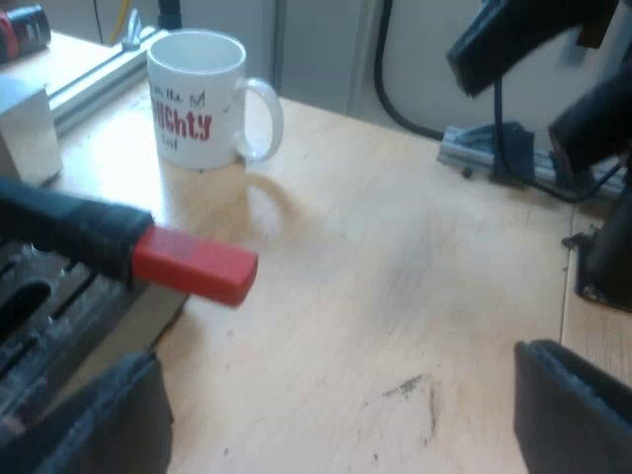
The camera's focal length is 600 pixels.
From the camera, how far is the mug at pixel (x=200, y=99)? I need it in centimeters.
Around 48.7 cm.
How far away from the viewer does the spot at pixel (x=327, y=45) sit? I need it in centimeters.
Around 137.0 cm.
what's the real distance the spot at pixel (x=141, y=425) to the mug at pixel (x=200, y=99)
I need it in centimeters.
Around 41.8 cm.
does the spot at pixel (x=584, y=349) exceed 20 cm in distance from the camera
Yep.
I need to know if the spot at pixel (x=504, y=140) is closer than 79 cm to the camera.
Yep.
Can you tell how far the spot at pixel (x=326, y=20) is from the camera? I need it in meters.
Around 1.324 m.
